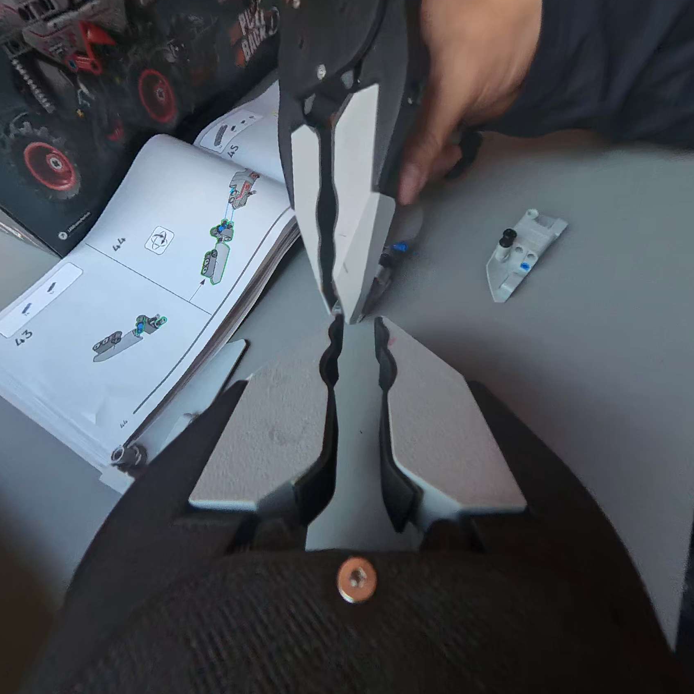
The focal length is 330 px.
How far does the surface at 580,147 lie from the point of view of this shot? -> ~24.3 cm
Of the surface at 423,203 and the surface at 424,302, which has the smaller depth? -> the surface at 424,302
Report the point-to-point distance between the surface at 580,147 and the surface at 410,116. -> ~19.8 cm
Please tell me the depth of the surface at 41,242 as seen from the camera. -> ~20.6 cm
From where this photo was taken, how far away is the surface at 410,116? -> ~13.1 cm
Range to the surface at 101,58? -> ~19.4 cm
